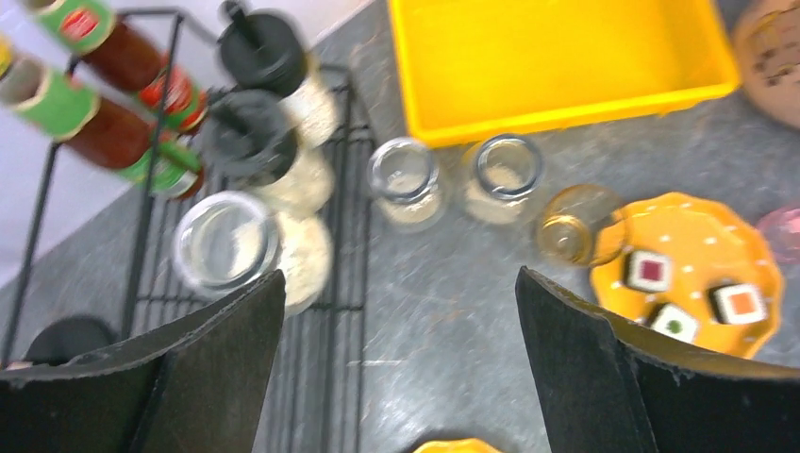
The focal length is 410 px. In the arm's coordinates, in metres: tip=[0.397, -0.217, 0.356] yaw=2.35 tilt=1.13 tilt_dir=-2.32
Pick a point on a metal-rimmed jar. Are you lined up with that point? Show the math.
Metal-rimmed jar: at (404, 170)
Where the gripper would land if it went straight down: (434, 317)
Error right in the image ≈ -0.024 m
Error up in the image ≈ 0.143 m
Image right, in the arm's axes = (cos(yaw), sin(yaw)) = (cos(2.35), sin(2.35)) = (-0.703, 0.711)
Image up, in the arm's axes = (-sin(yaw), cos(yaw)) = (-0.711, -0.703)
Move = error right × image right + error up × image up = -0.024 × (-0.703, 0.711) + 0.143 × (-0.711, -0.703) = (-0.085, -0.118) m
New position = tip + move = (0.397, -0.217) + (-0.085, -0.118) = (0.312, -0.335) m
Distance to move = √((-0.085)² + (-0.118)²) = 0.145 m
Lined up (within 0.02 m)? 0.145 ≥ 0.02, so no
